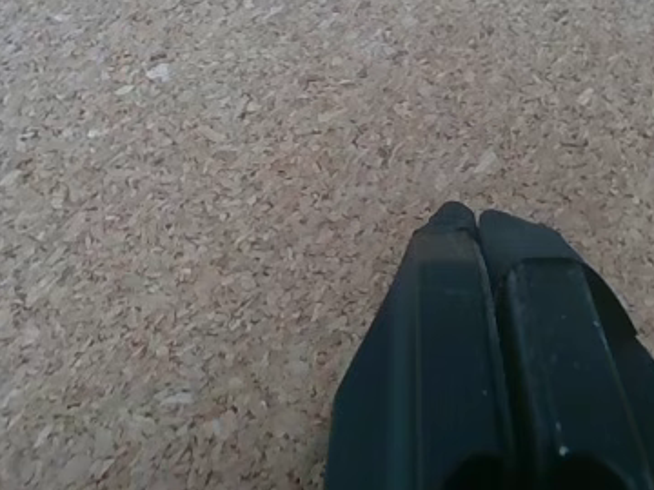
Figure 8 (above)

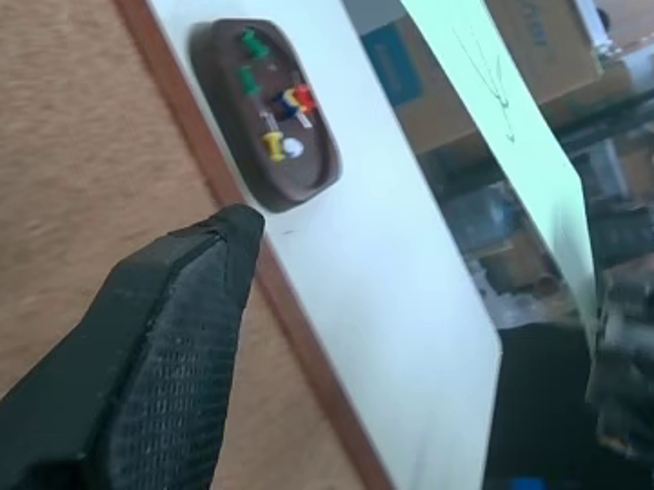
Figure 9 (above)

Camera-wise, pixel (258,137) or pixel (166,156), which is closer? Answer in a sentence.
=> The nearer to the camera, of pixel (258,137) and pixel (166,156), is pixel (166,156).
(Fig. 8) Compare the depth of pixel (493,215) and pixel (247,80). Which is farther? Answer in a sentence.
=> Checking pixel (493,215) against pixel (247,80), the farther from the camera turns out to be pixel (247,80).
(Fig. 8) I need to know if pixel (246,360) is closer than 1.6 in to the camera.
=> No
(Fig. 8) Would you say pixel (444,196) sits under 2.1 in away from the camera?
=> No
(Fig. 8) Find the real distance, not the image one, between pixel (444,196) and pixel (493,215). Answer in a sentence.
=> The straight-line distance between pixel (444,196) and pixel (493,215) is 0.4 in.
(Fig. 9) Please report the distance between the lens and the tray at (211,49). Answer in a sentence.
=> The tray at (211,49) lies at roughly 12.2 in from the camera.
